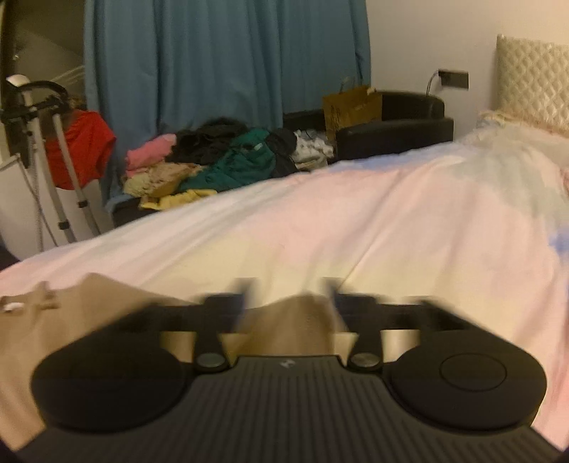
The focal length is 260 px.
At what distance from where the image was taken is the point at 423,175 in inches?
14.58

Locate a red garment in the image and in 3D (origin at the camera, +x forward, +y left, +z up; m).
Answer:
(82, 150), at (0.822, 0.871, 0.303)

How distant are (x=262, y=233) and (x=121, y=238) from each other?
21.5cm

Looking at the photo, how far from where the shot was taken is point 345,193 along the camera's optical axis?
0.353m

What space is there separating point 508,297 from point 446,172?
252mm

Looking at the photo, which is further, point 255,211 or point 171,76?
point 171,76

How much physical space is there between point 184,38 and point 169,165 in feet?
2.342

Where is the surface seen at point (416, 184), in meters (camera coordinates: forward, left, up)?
(0.352, -0.187, 0.056)

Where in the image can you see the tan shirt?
[295,321]

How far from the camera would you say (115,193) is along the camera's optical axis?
1101mm

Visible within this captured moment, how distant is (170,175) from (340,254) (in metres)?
0.916

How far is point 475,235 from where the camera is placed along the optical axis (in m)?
0.245

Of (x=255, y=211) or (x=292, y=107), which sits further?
(x=292, y=107)

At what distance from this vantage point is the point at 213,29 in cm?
108.3

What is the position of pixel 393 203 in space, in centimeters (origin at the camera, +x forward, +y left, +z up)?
(31.9, -13.3, 2.4)

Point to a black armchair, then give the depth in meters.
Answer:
(398, 132), 0.862 meters

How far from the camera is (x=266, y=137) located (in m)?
1.032

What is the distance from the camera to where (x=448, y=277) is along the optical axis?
0.209 metres

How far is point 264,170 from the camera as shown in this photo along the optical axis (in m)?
0.938

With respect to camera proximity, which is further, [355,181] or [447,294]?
[355,181]
